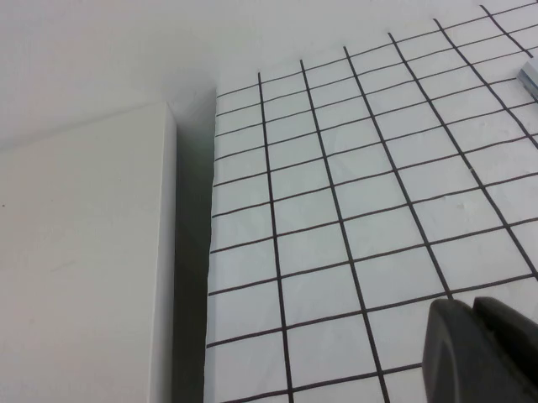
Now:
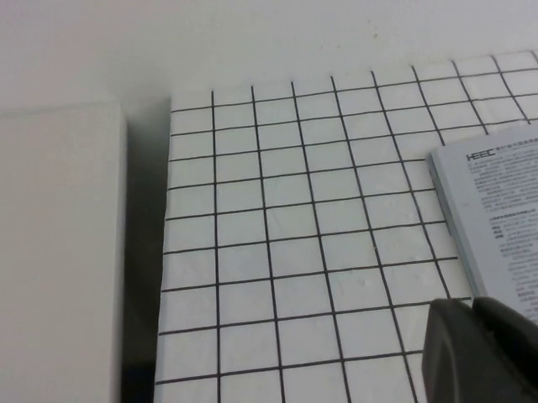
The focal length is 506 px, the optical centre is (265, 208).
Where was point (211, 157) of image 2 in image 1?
[260, 124]
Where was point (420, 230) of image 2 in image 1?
[528, 142]
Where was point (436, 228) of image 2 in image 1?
out of view
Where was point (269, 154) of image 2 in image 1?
[325, 110]
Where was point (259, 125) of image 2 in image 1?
[311, 88]
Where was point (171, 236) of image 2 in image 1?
[219, 200]
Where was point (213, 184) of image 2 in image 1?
[264, 146]
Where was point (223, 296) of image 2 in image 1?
[282, 247]
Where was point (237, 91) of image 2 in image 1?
[285, 67]
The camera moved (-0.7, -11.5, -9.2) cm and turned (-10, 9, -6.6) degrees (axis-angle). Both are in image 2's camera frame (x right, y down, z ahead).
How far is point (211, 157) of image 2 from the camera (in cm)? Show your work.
Same point in image 1: (260, 124)
Lens distortion: small
With the camera's turn undone = (260, 124) rotated by (10, -9, 6.6) degrees = (193, 23)
Parallax in y = 23 - 157 = -134 px
Pixels from centre = 23 - 208 = -185 px
Depth = (focal length × move down - pixels from centre × move ahead) / parallax = (506 × (-11.5) - (-185) × (-9.2)) / (-134) = (-5819 - 1702) / (-134) = -7521 / (-134) = 56.1 cm
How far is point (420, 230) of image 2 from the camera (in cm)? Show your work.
Same point in image 1: (528, 142)
Lens distortion: small
With the camera's turn undone = (528, 142) rotated by (10, -9, 6.6) degrees = (451, 83)
Parallax in y = 83 - 230 = -147 px
Pixels from centre = 83 - 208 = -125 px
Depth = (focal length × move down - pixels from centre × move ahead) / parallax = (506 × (-11.5) - (-125) × (-9.2)) / (-147) = (-5819 - 1150) / (-147) = -6969 / (-147) = 47.4 cm
